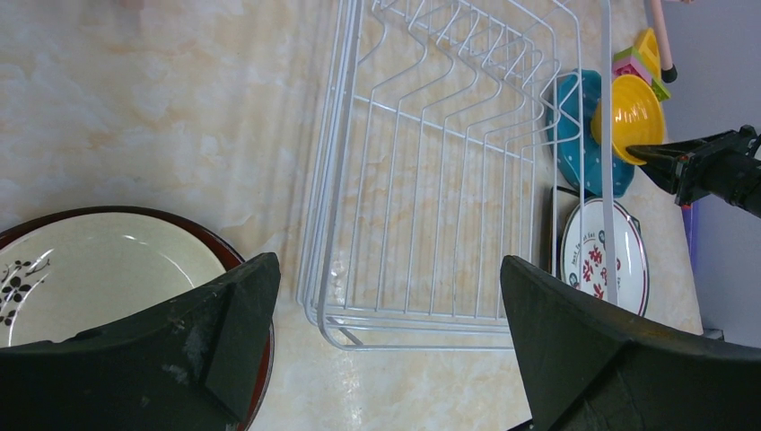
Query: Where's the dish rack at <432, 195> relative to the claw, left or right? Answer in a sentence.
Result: From the hand's current position, the dish rack at <432, 195> is to the right.
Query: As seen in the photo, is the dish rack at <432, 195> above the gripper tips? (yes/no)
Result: Yes.
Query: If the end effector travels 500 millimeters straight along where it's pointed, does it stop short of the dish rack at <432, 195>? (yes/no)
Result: No.
